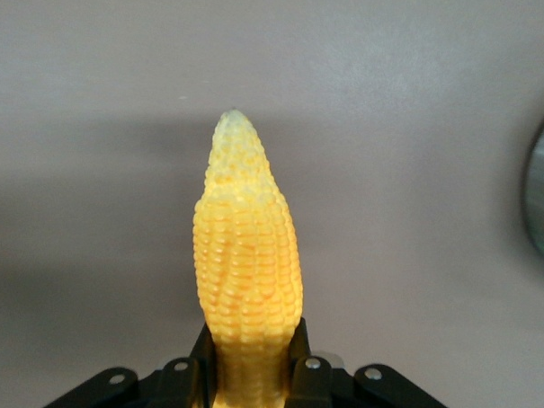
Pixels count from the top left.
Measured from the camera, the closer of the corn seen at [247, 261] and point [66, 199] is the corn seen at [247, 261].
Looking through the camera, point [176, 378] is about 109 mm away.
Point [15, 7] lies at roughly 281 mm from the camera.
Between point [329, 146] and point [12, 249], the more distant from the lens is point [12, 249].
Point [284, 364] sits 135 mm from the camera.
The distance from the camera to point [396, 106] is 283 mm.
